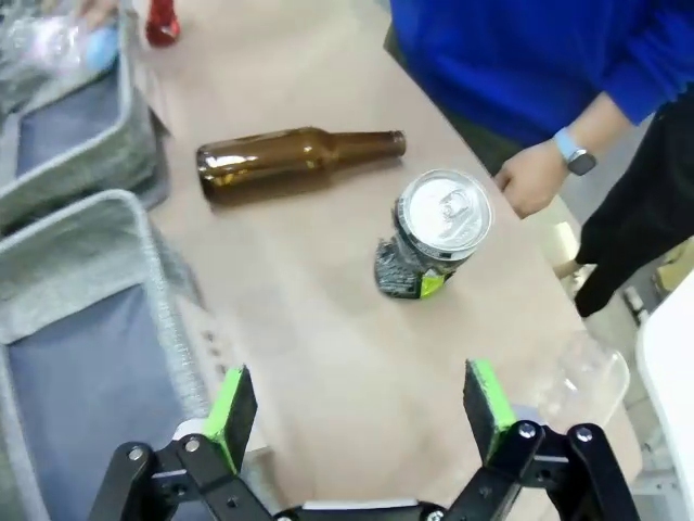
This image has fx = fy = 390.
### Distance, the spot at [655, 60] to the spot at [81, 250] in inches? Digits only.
22.8

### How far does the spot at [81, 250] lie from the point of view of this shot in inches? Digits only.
11.0

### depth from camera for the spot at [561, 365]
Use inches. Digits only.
12.6

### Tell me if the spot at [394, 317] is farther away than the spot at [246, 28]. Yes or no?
No.

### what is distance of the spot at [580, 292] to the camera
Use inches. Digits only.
44.9

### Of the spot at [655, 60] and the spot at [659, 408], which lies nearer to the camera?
spot at [655, 60]

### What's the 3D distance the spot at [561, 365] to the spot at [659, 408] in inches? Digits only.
6.6

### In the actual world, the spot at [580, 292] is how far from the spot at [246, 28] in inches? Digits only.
47.4

